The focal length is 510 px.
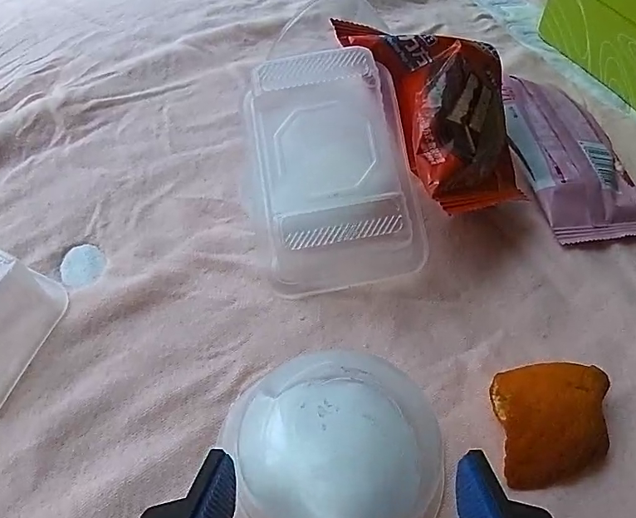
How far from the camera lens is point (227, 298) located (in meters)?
0.176

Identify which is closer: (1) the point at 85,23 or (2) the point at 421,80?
(2) the point at 421,80

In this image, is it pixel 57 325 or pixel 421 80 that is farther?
pixel 421 80

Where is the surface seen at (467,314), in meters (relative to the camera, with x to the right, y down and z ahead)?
(0.055, 0.020, 0.181)

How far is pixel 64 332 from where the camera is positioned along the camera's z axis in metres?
0.161

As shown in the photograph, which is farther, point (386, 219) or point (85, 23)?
point (85, 23)

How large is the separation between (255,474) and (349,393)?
1.26 inches

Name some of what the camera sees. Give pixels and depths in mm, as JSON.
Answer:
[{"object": "dome lid", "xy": [335, 462], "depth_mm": 116}]

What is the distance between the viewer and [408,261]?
0.175 metres

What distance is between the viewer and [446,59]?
194 millimetres

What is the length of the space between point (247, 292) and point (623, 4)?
325mm

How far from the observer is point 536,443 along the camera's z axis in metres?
0.137

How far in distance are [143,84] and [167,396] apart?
0.590 ft

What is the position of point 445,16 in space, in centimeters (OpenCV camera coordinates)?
(9.5, -19.1, 35.7)

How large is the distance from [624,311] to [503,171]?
0.080 m

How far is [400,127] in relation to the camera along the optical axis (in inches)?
7.46

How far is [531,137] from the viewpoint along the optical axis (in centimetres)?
23.0

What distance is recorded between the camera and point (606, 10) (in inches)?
11.72
